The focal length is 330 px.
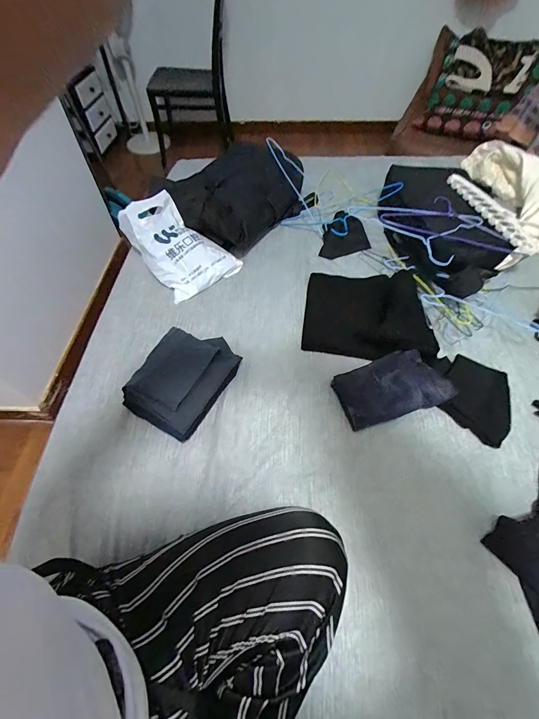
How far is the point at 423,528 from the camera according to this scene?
0.584 meters

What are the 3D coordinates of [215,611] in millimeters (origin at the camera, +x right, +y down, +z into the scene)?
(-68, 317, 412)

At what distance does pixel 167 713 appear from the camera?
38.6cm

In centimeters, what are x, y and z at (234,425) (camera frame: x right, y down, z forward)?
(-7.3, 13.8, 68.5)

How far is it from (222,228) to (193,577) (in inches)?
36.77

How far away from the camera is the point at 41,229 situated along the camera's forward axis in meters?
1.088

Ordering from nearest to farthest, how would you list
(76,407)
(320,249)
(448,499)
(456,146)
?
1. (448,499)
2. (76,407)
3. (320,249)
4. (456,146)

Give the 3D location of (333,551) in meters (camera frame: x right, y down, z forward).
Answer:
(0.085, 0.253, 0.431)

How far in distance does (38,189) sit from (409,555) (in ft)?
4.192

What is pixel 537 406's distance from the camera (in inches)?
27.69

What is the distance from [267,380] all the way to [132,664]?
1.667ft

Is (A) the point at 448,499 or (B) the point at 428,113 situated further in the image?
(B) the point at 428,113

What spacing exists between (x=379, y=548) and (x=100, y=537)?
49.3cm

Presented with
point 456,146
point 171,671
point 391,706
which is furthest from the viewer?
point 456,146

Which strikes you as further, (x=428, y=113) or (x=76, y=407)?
(x=428, y=113)

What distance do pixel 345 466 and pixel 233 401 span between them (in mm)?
267

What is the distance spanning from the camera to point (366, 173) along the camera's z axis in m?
1.248

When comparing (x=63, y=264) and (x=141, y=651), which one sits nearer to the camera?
(x=141, y=651)

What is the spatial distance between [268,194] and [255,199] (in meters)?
0.049

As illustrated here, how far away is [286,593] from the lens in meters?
0.404

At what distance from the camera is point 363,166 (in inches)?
49.81

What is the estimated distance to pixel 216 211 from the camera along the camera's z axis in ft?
3.354

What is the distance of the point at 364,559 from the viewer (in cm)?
56.1
